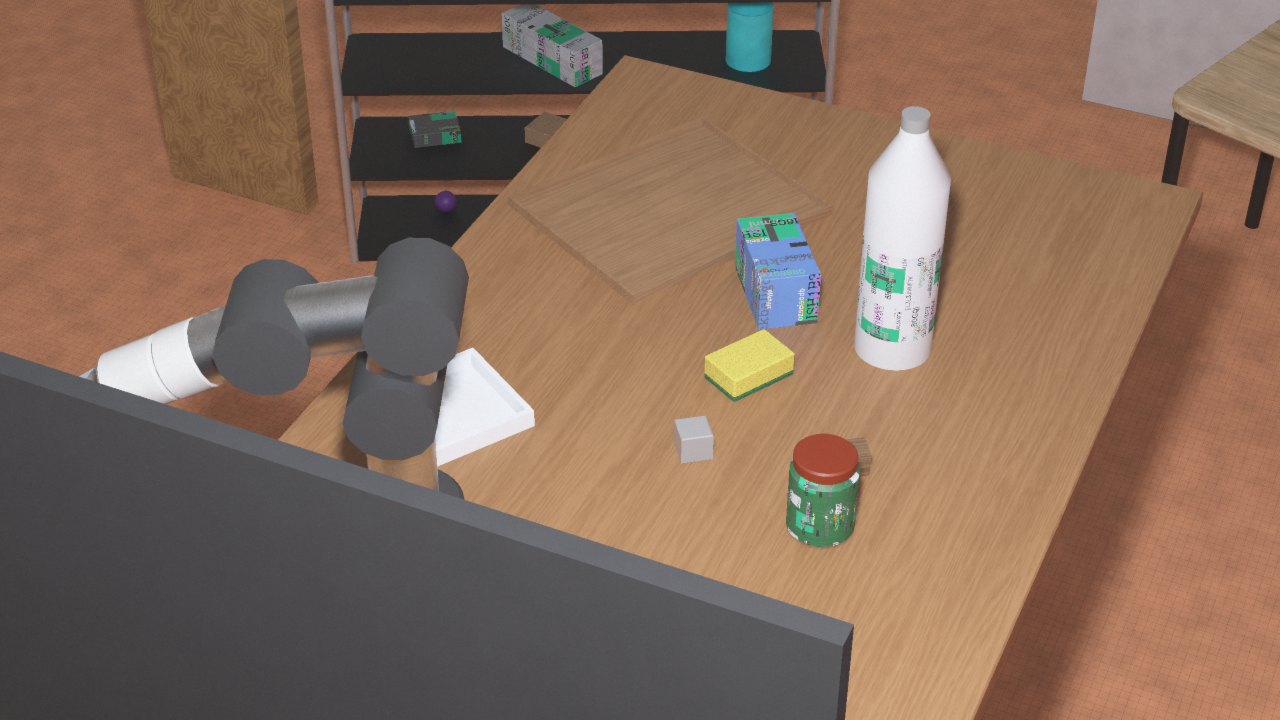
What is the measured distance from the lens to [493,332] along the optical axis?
2.42 m

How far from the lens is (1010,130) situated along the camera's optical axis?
4.42 metres

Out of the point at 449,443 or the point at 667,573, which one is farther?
the point at 449,443

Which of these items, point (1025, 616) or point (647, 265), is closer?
point (647, 265)

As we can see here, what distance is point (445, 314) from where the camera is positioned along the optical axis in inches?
76.31

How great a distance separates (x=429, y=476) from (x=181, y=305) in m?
1.96

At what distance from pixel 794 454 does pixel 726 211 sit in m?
0.58

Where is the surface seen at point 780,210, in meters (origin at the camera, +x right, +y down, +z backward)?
(0.174, -0.186, -2.615)

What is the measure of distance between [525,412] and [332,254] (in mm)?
1865

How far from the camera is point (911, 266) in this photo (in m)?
2.28

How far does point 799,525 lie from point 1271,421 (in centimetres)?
181.8

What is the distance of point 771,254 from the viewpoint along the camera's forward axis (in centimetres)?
242.6

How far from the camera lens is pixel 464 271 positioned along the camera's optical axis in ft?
6.62

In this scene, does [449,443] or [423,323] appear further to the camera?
[449,443]

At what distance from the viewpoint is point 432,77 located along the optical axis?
3858mm

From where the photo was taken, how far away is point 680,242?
256.1 cm

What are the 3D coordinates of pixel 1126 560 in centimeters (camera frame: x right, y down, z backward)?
(78.8, 32.5, -341.4)
